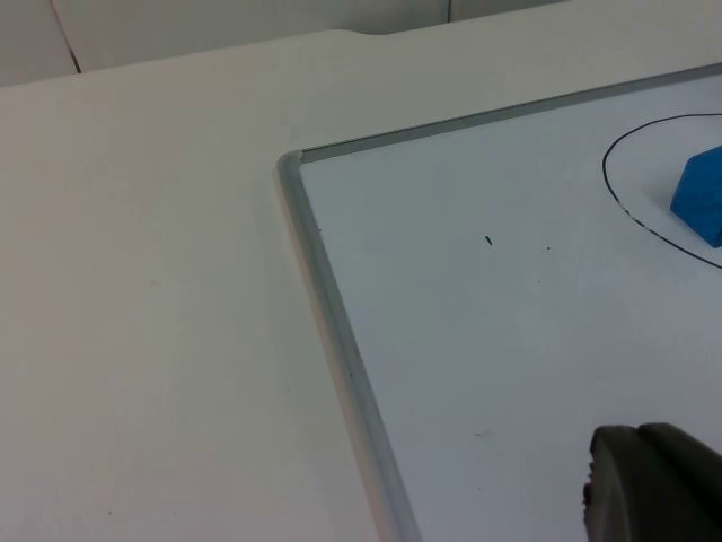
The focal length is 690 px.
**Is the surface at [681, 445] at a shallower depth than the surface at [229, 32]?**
yes

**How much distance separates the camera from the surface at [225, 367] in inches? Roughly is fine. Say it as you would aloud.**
eighteen inches

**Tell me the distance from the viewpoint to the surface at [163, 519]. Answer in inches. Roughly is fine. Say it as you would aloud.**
fifteen inches

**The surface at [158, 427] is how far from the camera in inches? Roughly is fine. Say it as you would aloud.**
seventeen inches

